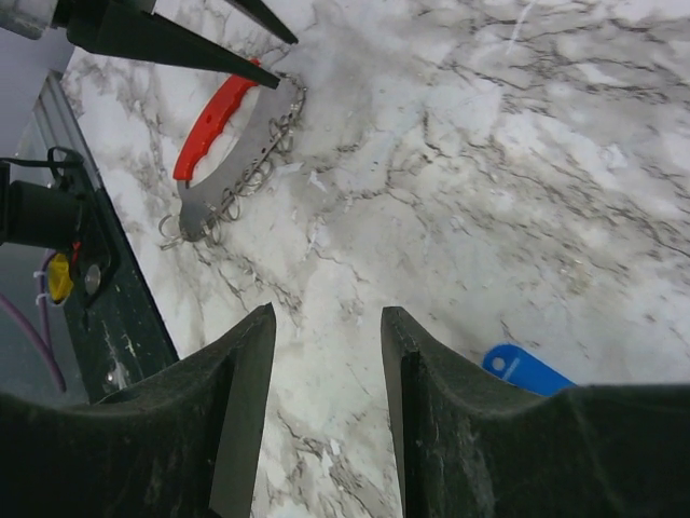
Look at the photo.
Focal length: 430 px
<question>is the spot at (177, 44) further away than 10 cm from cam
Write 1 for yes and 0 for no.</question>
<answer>1</answer>
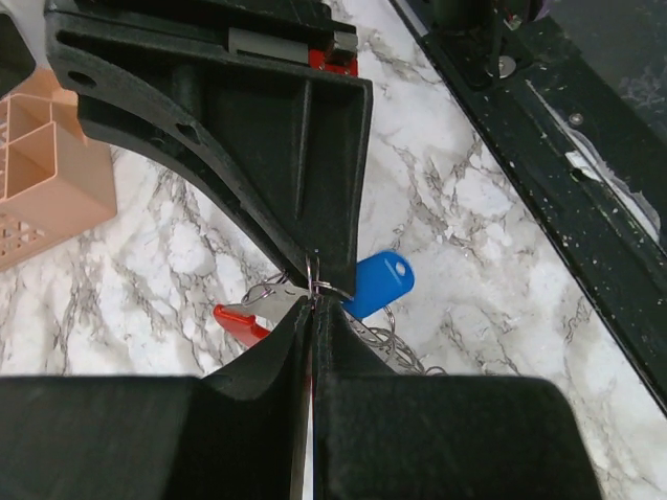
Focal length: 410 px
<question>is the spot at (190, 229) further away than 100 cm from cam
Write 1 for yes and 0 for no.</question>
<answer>0</answer>
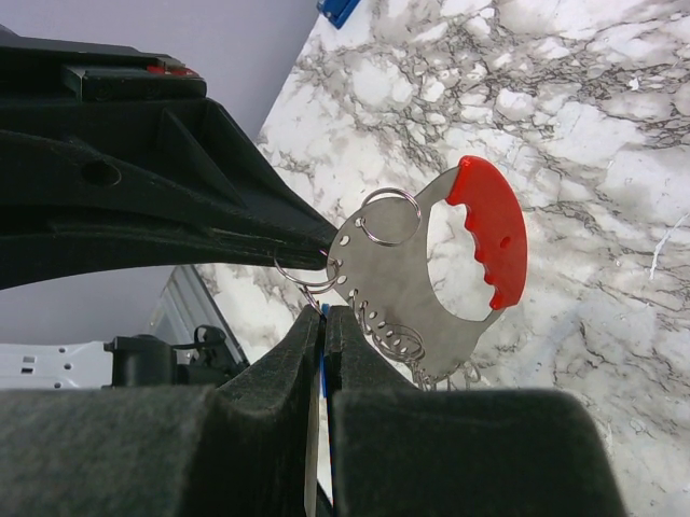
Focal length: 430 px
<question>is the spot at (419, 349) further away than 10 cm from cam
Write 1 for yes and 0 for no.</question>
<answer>1</answer>
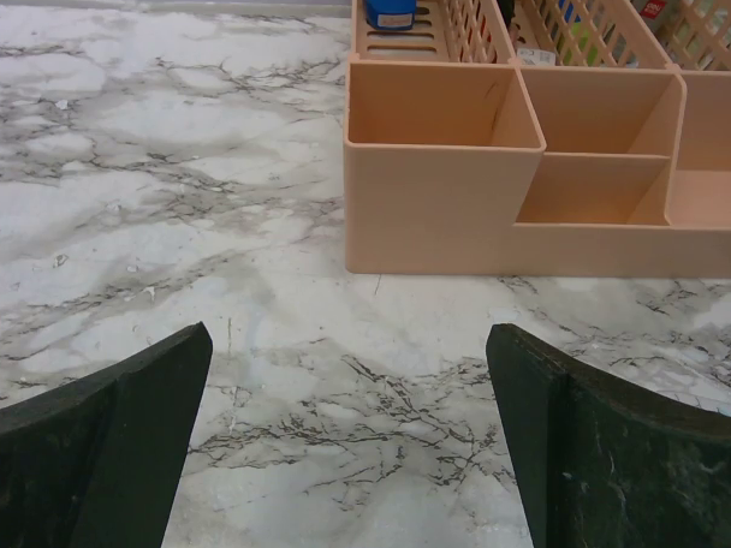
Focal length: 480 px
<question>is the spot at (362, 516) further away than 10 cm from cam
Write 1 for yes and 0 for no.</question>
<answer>1</answer>
